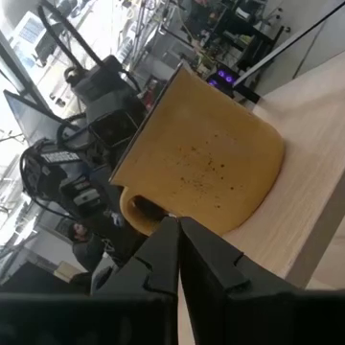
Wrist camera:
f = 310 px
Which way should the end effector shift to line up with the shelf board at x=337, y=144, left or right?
Right, no doubt.
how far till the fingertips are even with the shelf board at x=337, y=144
That'd be 117 mm.
